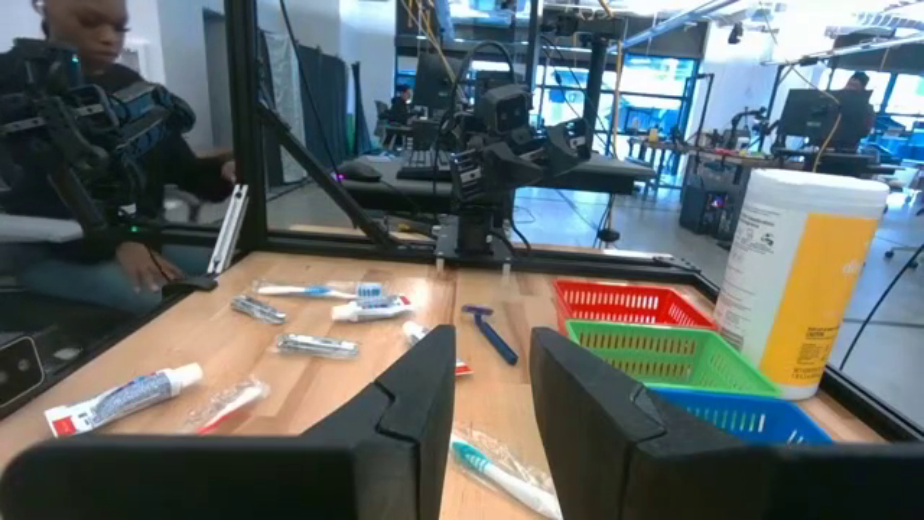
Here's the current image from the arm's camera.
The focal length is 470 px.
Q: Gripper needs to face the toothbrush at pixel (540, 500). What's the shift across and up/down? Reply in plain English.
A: Move the gripper 43 millimeters to the right and 196 millimeters down.
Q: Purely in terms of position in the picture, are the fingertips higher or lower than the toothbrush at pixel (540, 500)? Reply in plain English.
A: The fingertips are higher in the picture.
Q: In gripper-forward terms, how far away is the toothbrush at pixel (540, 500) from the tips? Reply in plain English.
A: About 135 millimeters.
